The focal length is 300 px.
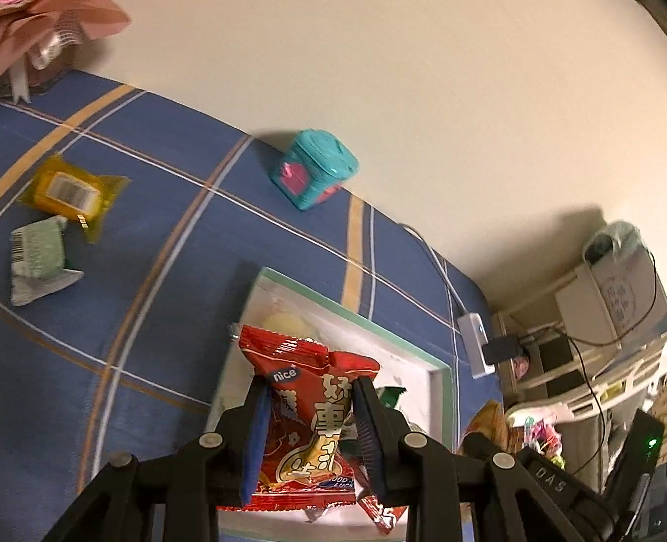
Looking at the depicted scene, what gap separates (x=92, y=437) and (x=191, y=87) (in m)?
0.462

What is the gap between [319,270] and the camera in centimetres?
36.1

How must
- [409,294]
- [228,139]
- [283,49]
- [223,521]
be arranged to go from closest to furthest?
[223,521]
[283,49]
[228,139]
[409,294]

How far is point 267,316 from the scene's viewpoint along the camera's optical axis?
258 millimetres

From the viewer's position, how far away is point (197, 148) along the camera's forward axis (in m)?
0.345

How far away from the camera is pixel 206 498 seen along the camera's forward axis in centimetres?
4.7

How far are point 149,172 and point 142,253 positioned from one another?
11.1cm

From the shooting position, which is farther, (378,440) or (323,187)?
(323,187)

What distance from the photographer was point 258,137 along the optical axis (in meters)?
0.433

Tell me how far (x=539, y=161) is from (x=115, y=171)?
0.622 metres

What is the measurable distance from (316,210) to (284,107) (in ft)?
0.552

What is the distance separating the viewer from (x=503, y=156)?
425 mm

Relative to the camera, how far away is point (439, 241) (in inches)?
22.84

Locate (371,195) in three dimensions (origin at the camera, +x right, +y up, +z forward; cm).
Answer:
(6.7, 13.3, 51.3)

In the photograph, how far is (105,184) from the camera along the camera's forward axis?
203 mm

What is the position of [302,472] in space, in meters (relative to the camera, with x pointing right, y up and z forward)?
(-0.010, -0.072, 0.090)

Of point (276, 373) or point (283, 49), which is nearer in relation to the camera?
point (276, 373)

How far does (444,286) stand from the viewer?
548 millimetres

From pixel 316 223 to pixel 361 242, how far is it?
0.079m

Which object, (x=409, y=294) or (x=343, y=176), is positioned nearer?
(x=343, y=176)

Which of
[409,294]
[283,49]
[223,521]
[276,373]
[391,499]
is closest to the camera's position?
[391,499]

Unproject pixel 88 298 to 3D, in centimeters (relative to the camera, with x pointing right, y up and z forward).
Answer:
(-20.0, -1.6, 18.6)

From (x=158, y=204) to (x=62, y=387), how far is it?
0.202m
